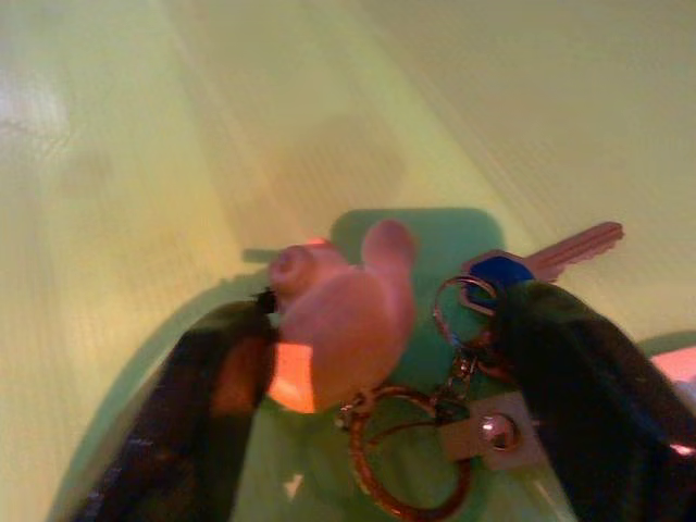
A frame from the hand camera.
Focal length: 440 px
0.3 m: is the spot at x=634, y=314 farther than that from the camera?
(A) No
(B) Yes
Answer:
(A)
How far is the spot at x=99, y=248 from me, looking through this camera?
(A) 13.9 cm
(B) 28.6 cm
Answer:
(A)
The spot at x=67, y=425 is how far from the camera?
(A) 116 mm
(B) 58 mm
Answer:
(A)
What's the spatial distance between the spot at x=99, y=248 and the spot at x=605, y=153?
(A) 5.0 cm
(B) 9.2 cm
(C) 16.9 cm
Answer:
(C)
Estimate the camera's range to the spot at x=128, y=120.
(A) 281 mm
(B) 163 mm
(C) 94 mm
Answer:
(B)
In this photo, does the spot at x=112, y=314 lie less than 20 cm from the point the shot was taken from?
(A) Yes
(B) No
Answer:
(A)
